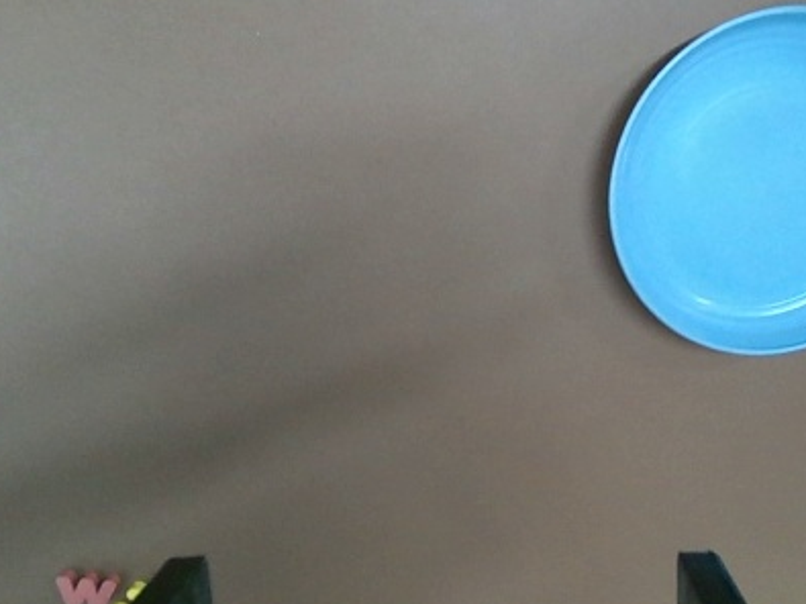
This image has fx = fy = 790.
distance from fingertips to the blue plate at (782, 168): 0.366 m
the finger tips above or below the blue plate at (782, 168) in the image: below
